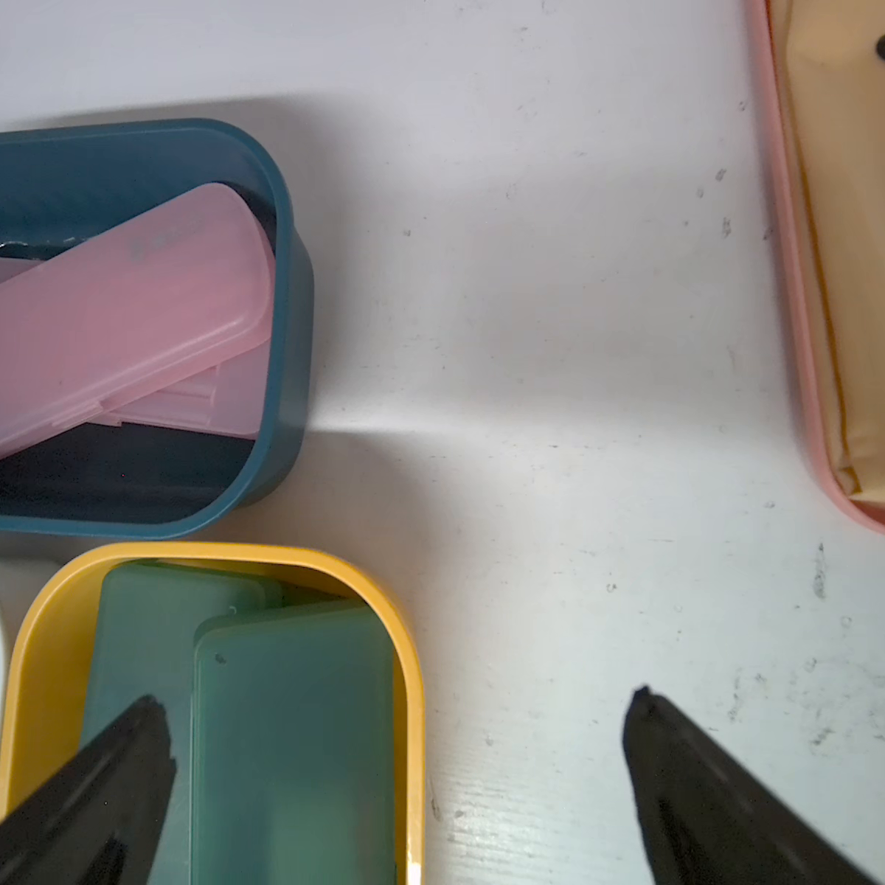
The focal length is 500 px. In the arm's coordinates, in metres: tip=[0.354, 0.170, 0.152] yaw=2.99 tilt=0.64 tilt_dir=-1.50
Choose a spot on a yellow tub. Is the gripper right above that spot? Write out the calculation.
Yellow tub: pixel (46, 686)
Where the gripper would land: (446, 604)
Offset right in the picture ≈ -0.158 m
Offset up in the picture ≈ -0.027 m
Picture right, in the arm's axes = (cos(yaw), sin(yaw)) = (cos(2.99), sin(2.99)) = (-0.989, 0.151)
Picture up, in the arm's axes = (-sin(yaw), cos(yaw)) = (-0.151, -0.989)
Move = offset right * picture right + offset up * picture up = -0.158 * (-0.989, 0.151) + (-0.027) * (-0.151, -0.989) = (0.160, 0.003) m
Target = tip + move = (0.354, 0.170) + (0.160, 0.003) = (0.514, 0.173) m
Length of the move = sqrt(0.160^2 + 0.003^2) = 0.160 m
Lined up (within 0.02 m)? 0.160 >= 0.02, so no
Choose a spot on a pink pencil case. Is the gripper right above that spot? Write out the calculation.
Pink pencil case: pixel (101, 327)
Where the gripper would land: (446, 604)
Offset right in the picture ≈ -0.160 m
Offset up in the picture ≈ 0.120 m
Picture right, in the arm's axes = (cos(yaw), sin(yaw)) = (cos(2.99), sin(2.99)) = (-0.989, 0.151)
Picture up, in the arm's axes = (-sin(yaw), cos(yaw)) = (-0.151, -0.989)
Move = offset right * picture right + offset up * picture up = -0.160 * (-0.989, 0.151) + 0.120 * (-0.151, -0.989) = (0.140, -0.143) m
Target = tip + move = (0.354, 0.170) + (0.140, -0.143) = (0.494, 0.027) m
Length of the move = sqrt(0.140^2 + (-0.143)^2) = 0.200 m
Lined up (within 0.02 m)? 0.200 >= 0.02, so no
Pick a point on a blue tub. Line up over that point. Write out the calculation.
Blue tub: pixel (12, 195)
Where the gripper would land: (446, 604)
Offset right in the picture ≈ -0.233 m
Offset up in the picture ≈ 0.199 m
Picture right, in the arm's axes = (cos(yaw), sin(yaw)) = (cos(2.99), sin(2.99)) = (-0.989, 0.151)
Picture up, in the arm's axes = (-sin(yaw), cos(yaw)) = (-0.151, -0.989)
Move = offset right * picture right + offset up * picture up = -0.233 * (-0.989, 0.151) + 0.199 * (-0.151, -0.989) = (0.200, -0.232) m
Target = tip + move = (0.354, 0.170) + (0.200, -0.232) = (0.554, -0.062) m
Length of the move = sqrt(0.200^2 + (-0.232)^2) = 0.306 m
Already lined up (within 0.02 m)? 0.306 >= 0.02, so no
